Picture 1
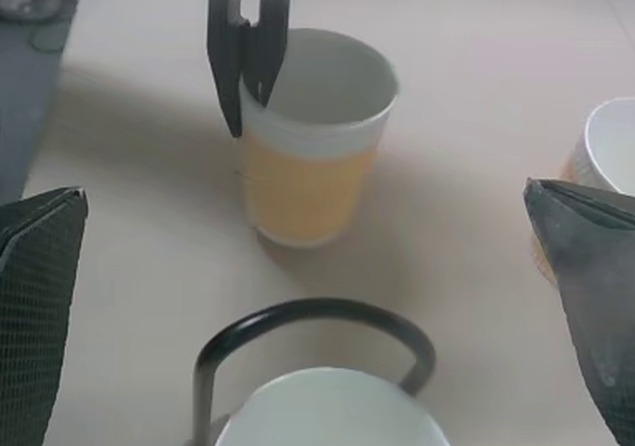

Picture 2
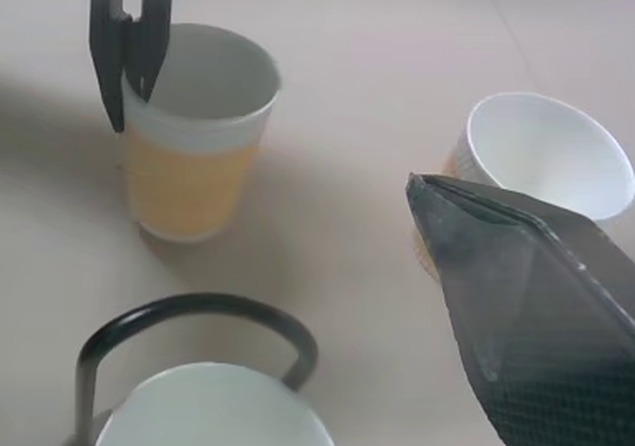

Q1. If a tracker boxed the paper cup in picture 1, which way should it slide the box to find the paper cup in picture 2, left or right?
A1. left

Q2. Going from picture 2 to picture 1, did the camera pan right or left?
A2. left

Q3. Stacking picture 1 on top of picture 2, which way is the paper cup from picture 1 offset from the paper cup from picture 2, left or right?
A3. right

